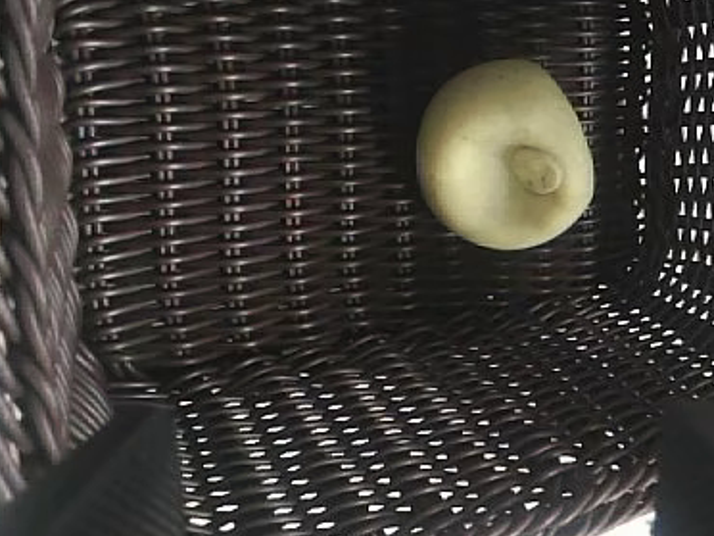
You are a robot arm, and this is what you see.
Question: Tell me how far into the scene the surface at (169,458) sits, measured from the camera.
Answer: About 4.5 in

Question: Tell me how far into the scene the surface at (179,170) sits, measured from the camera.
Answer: About 11.7 in

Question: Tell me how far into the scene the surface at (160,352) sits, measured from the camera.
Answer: About 12.2 in

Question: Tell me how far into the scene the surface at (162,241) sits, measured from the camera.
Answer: About 11.8 in

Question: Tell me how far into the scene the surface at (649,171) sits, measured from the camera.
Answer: About 15.0 in

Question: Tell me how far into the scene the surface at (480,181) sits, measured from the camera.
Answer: About 12.3 in

